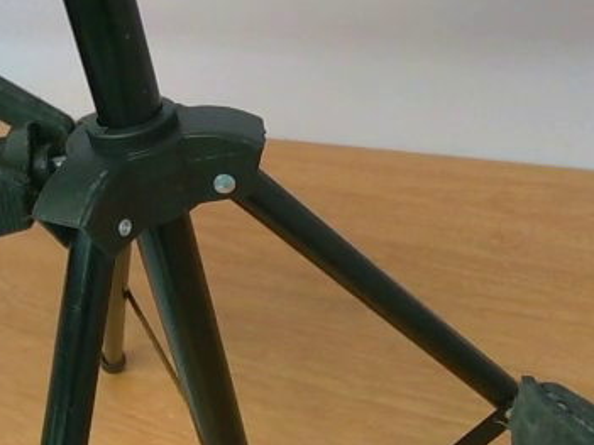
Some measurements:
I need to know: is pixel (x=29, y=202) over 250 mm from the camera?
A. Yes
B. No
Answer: B
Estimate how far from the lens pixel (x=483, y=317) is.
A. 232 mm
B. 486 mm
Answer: B
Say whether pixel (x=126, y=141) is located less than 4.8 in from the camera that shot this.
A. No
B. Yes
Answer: A
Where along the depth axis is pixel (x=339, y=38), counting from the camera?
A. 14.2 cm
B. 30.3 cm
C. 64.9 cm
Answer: C
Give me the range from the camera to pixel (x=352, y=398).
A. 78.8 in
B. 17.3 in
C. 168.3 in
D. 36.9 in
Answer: B
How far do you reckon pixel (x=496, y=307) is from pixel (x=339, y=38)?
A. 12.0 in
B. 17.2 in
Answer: A
